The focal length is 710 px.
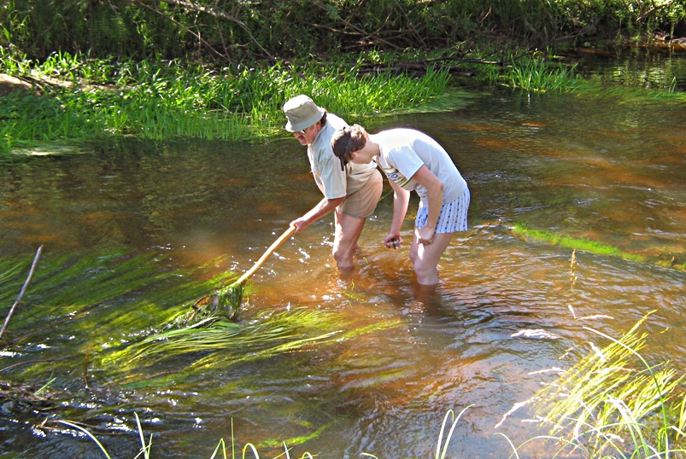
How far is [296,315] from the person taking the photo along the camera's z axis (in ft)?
13.8

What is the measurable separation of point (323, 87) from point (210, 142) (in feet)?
6.83

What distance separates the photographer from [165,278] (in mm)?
4687

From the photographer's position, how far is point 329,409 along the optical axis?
3277 millimetres

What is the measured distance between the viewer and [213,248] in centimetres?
522

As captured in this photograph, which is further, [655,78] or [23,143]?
[655,78]

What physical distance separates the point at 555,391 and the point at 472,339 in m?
0.66

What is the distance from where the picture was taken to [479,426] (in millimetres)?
3104

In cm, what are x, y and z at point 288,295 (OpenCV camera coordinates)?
(-35, 43, 455)

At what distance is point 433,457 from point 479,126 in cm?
655

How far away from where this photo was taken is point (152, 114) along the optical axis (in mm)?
8742

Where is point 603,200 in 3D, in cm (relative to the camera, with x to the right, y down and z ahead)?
(225, -25, 607)

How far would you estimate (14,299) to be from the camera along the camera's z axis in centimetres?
423

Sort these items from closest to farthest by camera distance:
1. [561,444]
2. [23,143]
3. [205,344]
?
1. [561,444]
2. [205,344]
3. [23,143]

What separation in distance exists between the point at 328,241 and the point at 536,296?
1.74 meters

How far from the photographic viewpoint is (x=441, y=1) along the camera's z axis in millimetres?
12835

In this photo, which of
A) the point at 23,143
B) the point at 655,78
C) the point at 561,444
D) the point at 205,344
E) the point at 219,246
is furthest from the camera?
the point at 655,78

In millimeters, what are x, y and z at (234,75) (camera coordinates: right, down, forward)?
(-1588, -2257, 10323)

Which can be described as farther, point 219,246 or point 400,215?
point 219,246

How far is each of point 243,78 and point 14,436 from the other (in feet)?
24.2

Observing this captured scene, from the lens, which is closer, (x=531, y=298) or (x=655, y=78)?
(x=531, y=298)

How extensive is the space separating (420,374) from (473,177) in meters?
3.67

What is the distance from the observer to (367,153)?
11.8 ft
